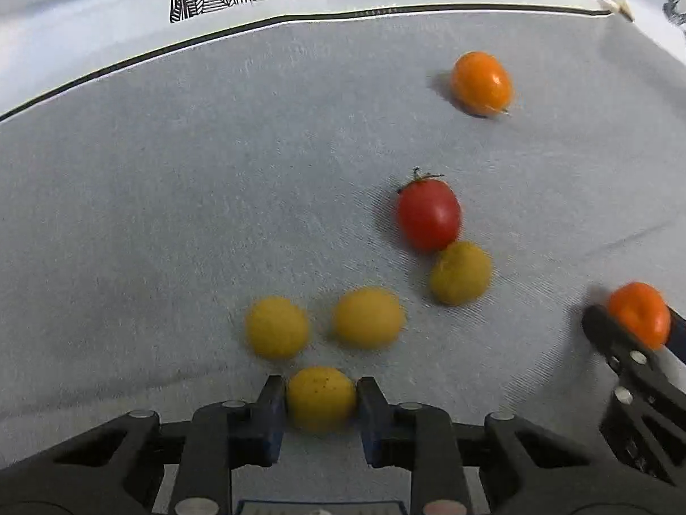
Operator: Would the gripper, opening to 5 centimeters, be too small for the yellow speckled fruit at column 368, row 316? Format: JSON
Robot: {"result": false}
Operator: What camera-frame translation would place the yellow speckled fruit at column 368, row 316 exactly where the red tomato at column 428, row 206 is (left/right, up/down, forward/back)? Measure in cm. Count right and down and forward as positive. Format: JSON
Robot: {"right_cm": 2.8, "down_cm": -4.6, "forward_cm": 1.5}
Operator: The gripper's maximum opening is 1 centimeter. Is the red tomato at column 428, row 206 too wide to go between the fingers? Format: JSON
Robot: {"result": true}
